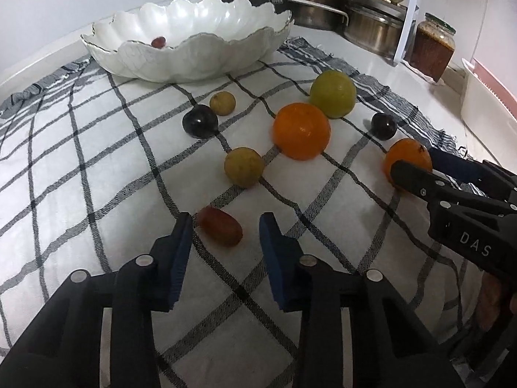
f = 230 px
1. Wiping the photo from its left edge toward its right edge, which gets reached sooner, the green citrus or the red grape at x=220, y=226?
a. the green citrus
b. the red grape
b
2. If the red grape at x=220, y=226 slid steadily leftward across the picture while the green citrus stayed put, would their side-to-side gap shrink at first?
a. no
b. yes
a
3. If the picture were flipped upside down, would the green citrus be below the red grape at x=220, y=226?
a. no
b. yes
b
